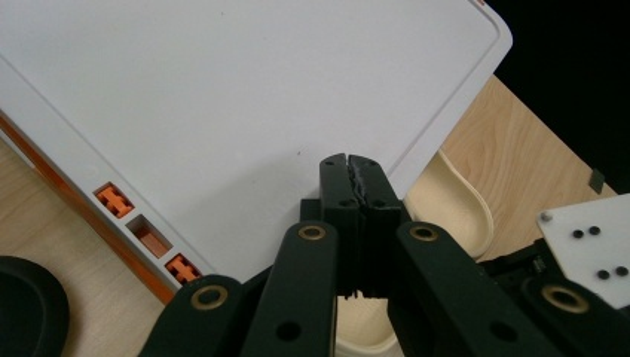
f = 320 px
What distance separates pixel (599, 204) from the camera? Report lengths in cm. approx. 16.3 cm
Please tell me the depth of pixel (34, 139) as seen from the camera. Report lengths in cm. approx. 8.9 cm
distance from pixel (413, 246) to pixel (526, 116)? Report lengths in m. approx. 0.541 m
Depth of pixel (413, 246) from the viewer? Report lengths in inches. approx. 2.7 in
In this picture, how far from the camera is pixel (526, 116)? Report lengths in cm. approx. 49.8 cm
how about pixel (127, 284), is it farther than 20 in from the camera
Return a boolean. false
